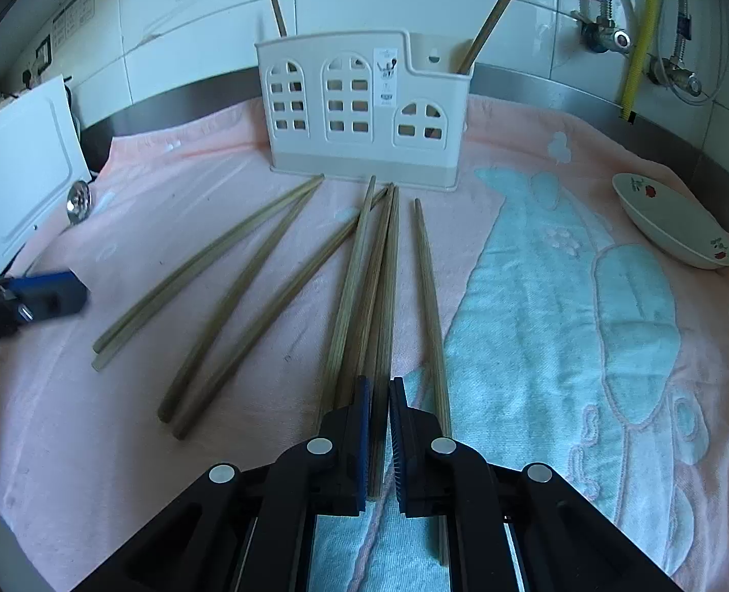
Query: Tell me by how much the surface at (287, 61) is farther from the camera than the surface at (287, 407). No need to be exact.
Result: approximately 8 cm
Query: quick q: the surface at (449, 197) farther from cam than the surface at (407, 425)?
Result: yes
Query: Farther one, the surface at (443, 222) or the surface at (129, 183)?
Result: the surface at (129, 183)
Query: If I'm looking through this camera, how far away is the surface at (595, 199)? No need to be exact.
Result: approximately 27 cm
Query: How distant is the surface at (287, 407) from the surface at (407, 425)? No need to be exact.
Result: approximately 6 cm
